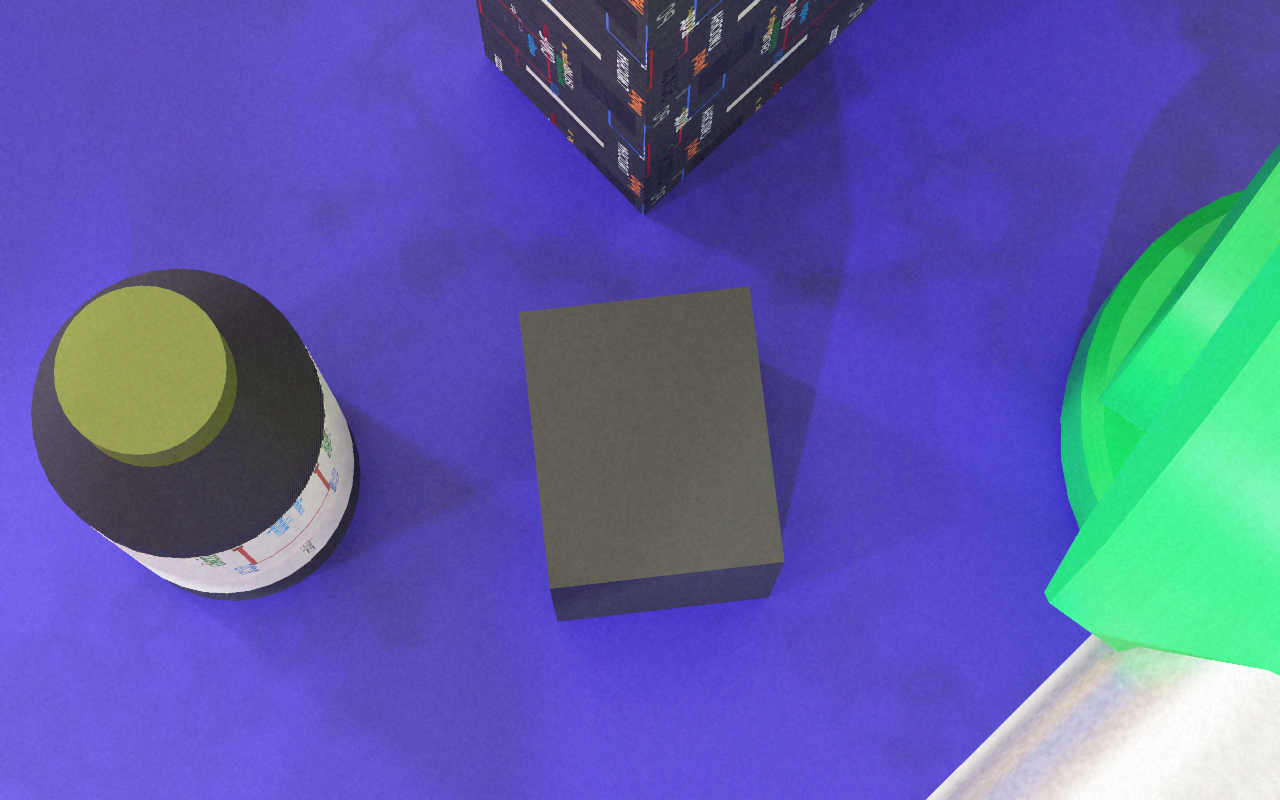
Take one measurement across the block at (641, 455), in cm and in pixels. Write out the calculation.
True size ≈ 4.6 cm
Opposite edges: (536, 467), (768, 441)
Apparent size = √((768 − 536)² + (467 − 441)²) = 233 px
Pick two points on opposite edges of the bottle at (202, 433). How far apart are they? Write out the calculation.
True size ≈ 5.1 cm
Opposite edges: (102, 534), (299, 337)
Apparent size = √((299 − 102)² + (534 − 337)²) = 279 px
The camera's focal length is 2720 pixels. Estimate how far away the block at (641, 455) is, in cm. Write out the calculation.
Depth = focal length × true size ÷ apparent size = 2720 × 4.6 ÷ 233 = 53.7 cm
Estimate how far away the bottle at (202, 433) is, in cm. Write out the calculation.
Depth = focal length × true size ÷ apparent size = 2720 × 5.1 ÷ 279 = 49.7 cm
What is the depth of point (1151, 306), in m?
0.562
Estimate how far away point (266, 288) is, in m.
0.598
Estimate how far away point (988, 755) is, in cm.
26.6
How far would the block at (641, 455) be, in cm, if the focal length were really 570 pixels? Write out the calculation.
Depth = focal length × true size ÷ apparent size = 570 × 4.6 ÷ 233 = 11.3 cm
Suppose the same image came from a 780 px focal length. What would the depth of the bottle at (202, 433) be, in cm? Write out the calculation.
Depth = focal length × true size ÷ apparent size = 780 × 5.1 ÷ 279 = 14.3 cm
